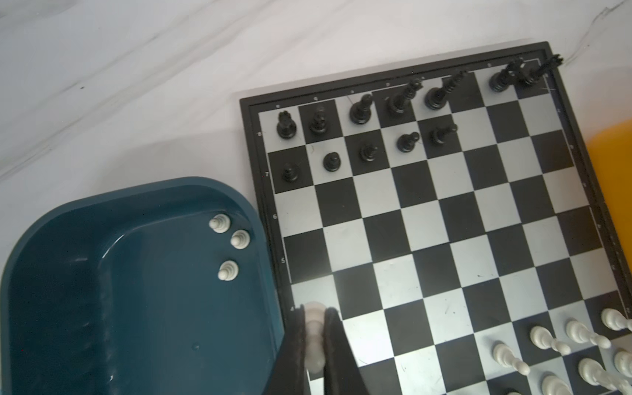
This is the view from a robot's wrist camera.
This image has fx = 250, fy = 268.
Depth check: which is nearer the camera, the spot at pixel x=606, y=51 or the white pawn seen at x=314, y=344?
The white pawn seen at x=314, y=344
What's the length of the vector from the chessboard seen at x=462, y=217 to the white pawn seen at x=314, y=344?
197 millimetres
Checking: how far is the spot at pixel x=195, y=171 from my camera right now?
235 millimetres
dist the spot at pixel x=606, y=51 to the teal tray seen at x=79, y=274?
567 millimetres
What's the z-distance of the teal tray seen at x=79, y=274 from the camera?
202 millimetres
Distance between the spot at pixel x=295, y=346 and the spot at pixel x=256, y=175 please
161 millimetres
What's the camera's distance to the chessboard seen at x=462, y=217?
226 millimetres
